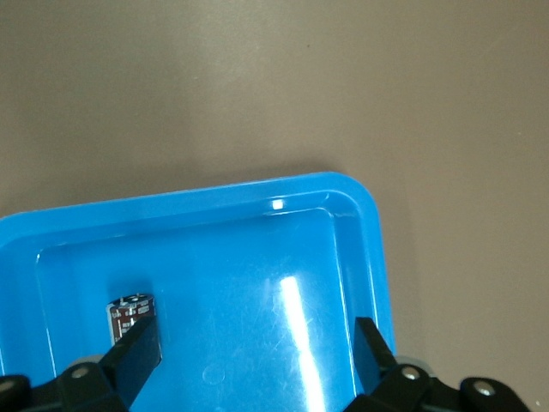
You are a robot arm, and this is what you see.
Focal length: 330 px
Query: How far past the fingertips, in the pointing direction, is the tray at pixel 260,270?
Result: 8.6 centimetres
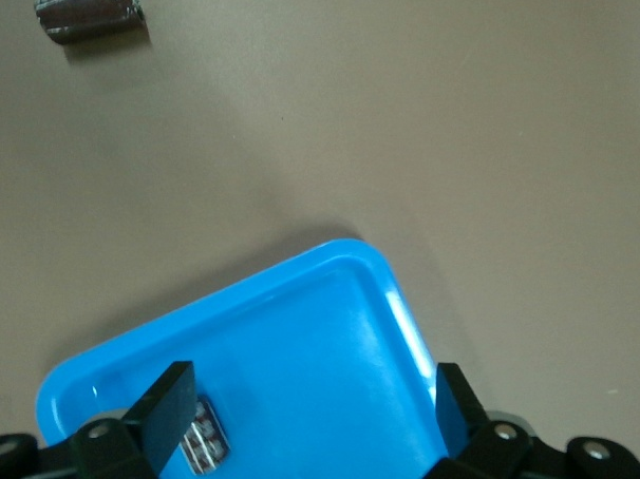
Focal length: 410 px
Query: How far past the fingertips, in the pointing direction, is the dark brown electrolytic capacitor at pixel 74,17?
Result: 12.8 centimetres
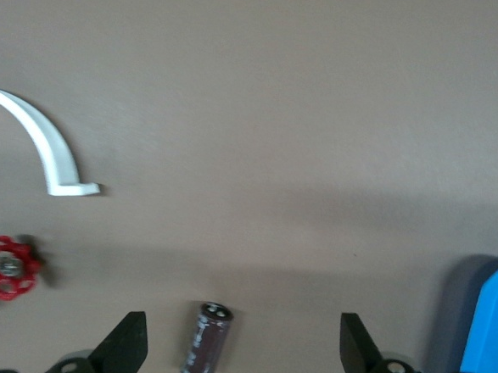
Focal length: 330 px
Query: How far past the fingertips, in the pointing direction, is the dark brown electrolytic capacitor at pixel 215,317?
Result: 9.9 centimetres
